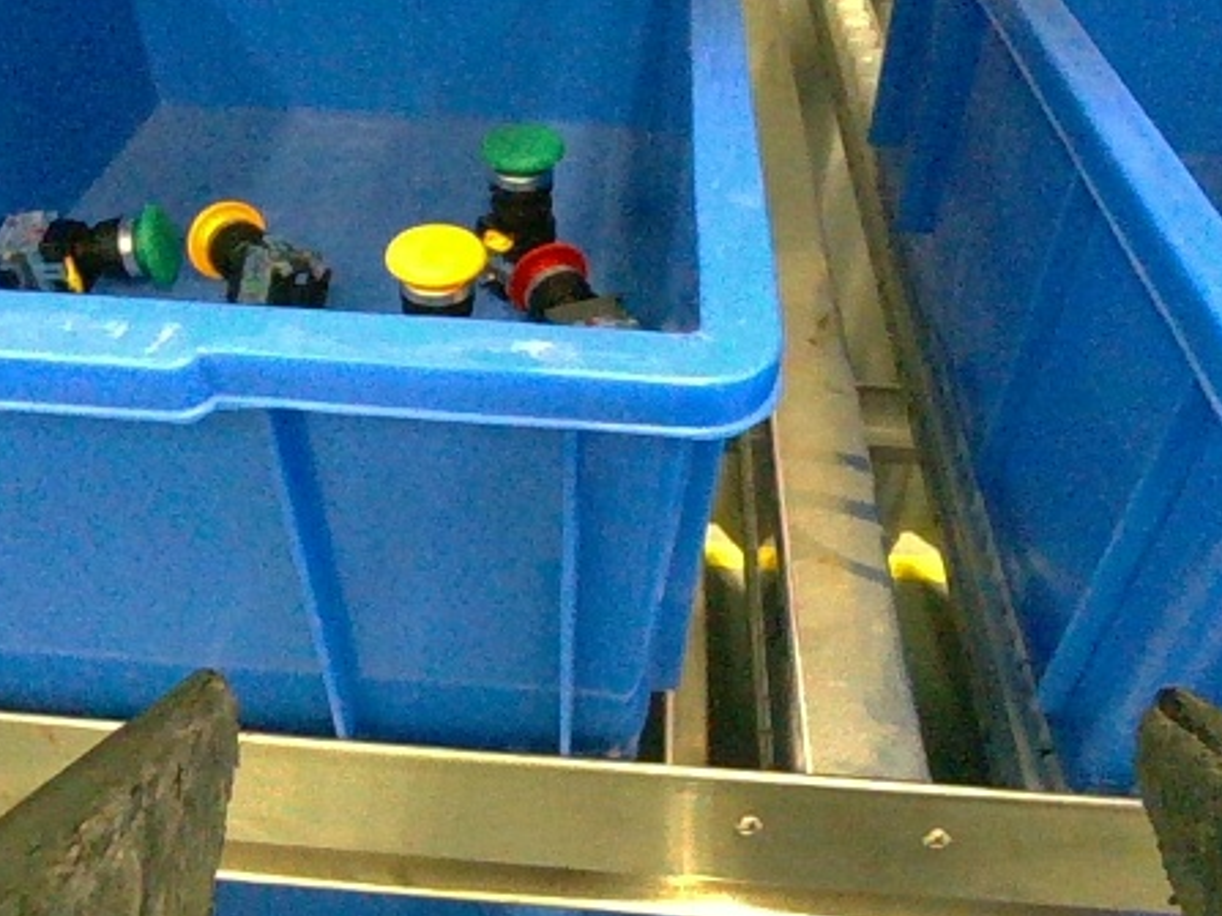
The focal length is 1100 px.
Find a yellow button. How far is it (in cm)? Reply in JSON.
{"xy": [430, 258], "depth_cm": 46.4}
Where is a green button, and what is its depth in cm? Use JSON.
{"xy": [515, 149], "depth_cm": 53.0}
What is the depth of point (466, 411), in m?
0.222
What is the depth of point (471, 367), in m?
0.217
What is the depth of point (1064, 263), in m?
0.343
